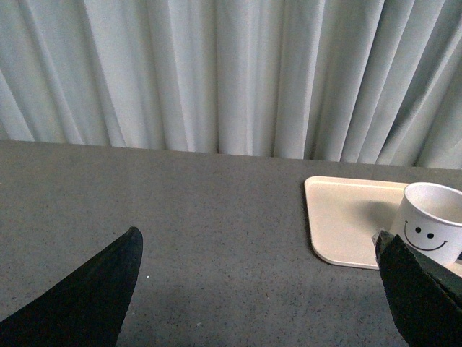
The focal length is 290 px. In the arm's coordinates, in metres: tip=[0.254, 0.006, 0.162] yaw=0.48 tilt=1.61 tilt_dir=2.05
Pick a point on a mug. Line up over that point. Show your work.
Mug: at (427, 222)
Spot straight below the gripper: below the picture
Offset right in the picture: about 0.241 m
Offset up in the picture: about 0.209 m
Picture right, in the arm's axes = (cos(yaw), sin(yaw)) = (cos(0.48), sin(0.48)) = (0.887, 0.462)
Picture up, in the arm's axes = (-sin(yaw), cos(yaw)) = (-0.462, 0.887)
Move = offset right * picture right + offset up * picture up = 0.241 * (0.887, 0.462) + 0.209 * (-0.462, 0.887) = (0.117, 0.297) m
Goal = tip + move = (0.254, 0.006) + (0.117, 0.297) = (0.371, 0.303) m
Distance to move = sqrt(0.117^2 + 0.297^2) = 0.319 m
Lined up before moving (within 0.02 m)? 0.319 >= 0.02, so no
